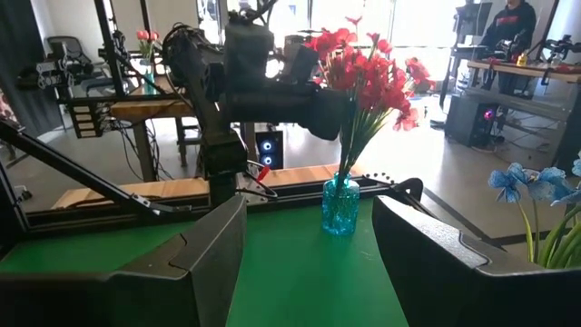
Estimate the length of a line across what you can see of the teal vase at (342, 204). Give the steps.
True span ≈ 6.2 cm
Edges: (321, 202), (357, 206)
Apparent span = √((357 − 321)² + (206 − 202)²) = 36 px
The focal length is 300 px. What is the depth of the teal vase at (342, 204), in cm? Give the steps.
Distance from the camera = focal length × true span ÷ apparent span = 300 × 6.2 ÷ 36 = 51.7 cm
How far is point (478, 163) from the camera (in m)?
2.924
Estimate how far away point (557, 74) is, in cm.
245.4
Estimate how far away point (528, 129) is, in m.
3.135
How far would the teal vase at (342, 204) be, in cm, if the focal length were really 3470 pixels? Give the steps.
Distance from the camera = focal length × true span ÷ apparent span = 3470 × 6.2 ÷ 36 = 597.6 cm
